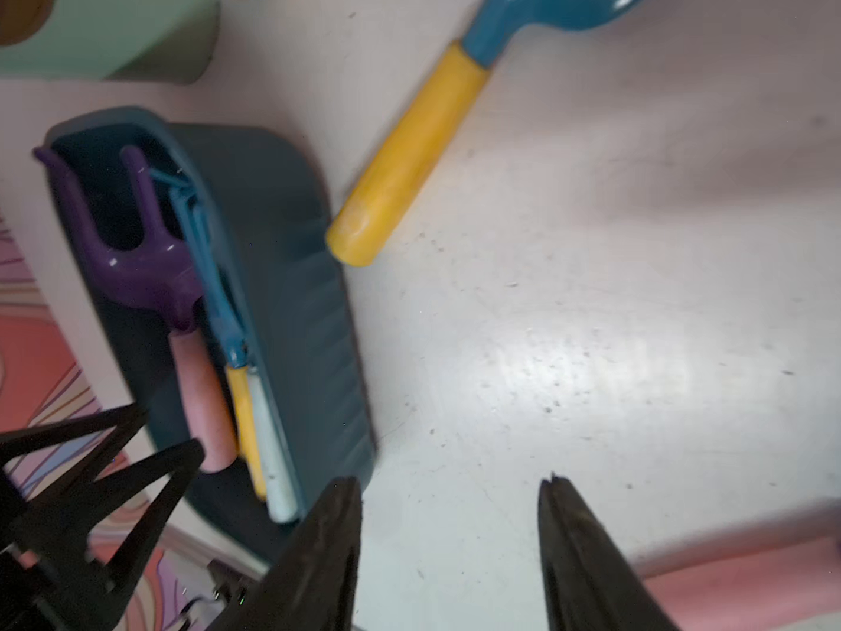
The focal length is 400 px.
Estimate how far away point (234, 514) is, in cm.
28.1
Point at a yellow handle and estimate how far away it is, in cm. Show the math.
Pixel: (391, 181)
Endpoints: (340, 259), (473, 60)
Span in pixels = √((473 − 340)² + (259 − 60)²) = 239 px
Actual span ≈ 9.7 cm
Depth = focal length × actual span ÷ span in pixels = 400 × 9.7 ÷ 239 = 16.2 cm
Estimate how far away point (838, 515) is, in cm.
14.0
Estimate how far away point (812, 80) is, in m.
0.107
